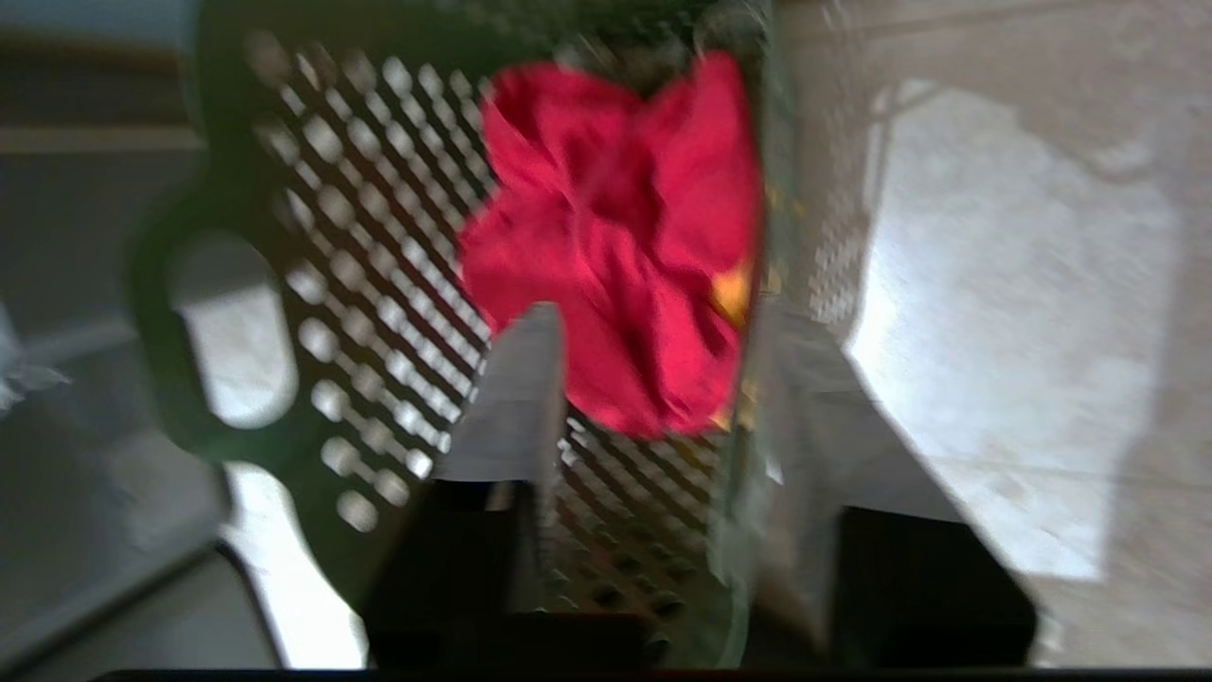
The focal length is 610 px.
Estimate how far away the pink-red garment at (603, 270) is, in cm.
37.2
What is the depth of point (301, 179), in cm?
35.6
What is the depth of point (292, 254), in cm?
35.9
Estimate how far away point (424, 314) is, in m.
0.43
